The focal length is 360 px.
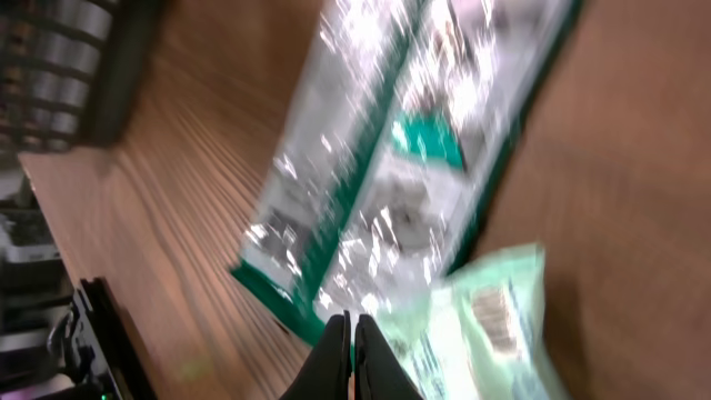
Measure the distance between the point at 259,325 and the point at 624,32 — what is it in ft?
0.863

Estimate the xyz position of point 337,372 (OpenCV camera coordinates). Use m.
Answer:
(-0.003, 0.031, 0.063)

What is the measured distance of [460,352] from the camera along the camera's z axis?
16.4 centimetres

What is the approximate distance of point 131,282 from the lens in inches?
14.38

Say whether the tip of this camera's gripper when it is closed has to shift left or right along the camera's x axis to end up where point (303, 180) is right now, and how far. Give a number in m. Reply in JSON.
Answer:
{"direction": "left", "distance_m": 0.030}

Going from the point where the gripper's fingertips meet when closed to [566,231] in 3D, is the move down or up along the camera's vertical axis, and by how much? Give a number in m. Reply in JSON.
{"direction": "up", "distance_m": 0.021}

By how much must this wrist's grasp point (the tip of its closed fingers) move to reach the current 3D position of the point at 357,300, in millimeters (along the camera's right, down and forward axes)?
(3, 21, 104)

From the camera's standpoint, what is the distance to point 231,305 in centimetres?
27.5

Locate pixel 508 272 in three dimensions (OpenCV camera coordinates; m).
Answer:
(0.068, 0.032, 0.156)

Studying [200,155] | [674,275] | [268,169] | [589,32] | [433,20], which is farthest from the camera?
[200,155]

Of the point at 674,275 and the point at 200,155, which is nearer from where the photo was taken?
the point at 674,275

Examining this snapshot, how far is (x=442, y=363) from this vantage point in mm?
170

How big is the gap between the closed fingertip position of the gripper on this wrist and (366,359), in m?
0.028

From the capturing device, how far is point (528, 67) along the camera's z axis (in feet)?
0.526

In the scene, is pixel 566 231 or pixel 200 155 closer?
pixel 566 231

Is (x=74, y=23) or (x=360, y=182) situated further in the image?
(x=74, y=23)

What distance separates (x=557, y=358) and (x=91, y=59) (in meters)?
0.437

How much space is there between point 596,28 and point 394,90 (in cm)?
9.3

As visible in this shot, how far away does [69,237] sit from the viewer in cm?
46.6

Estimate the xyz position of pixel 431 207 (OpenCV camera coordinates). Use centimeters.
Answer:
(3.9, 0.4, 17.7)

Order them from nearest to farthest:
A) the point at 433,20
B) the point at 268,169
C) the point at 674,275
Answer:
1. the point at 674,275
2. the point at 433,20
3. the point at 268,169

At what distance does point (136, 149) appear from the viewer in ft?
1.244

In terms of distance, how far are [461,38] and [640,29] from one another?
2.81 inches

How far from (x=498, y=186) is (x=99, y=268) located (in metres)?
0.439

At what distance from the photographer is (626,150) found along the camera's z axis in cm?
14.5

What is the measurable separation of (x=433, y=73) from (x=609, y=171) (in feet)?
0.295

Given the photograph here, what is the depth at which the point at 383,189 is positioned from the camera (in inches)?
7.56
